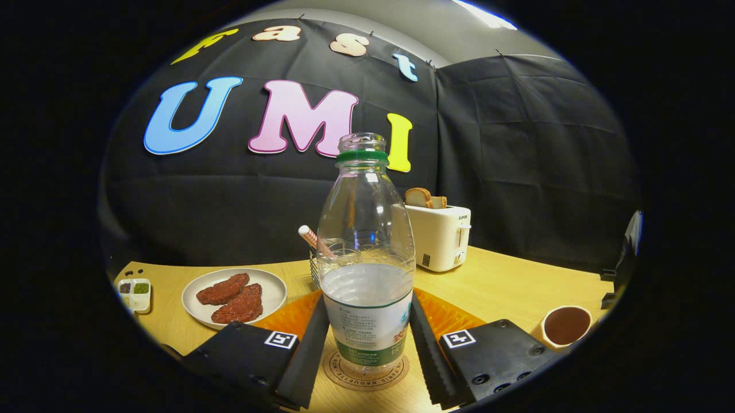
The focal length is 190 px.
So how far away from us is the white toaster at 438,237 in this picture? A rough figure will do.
39 cm
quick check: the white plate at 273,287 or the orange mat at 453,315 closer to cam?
The orange mat
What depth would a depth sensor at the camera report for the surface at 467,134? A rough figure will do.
89 cm
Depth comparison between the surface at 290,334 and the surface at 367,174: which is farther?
The surface at 367,174
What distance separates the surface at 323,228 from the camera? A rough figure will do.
11 cm
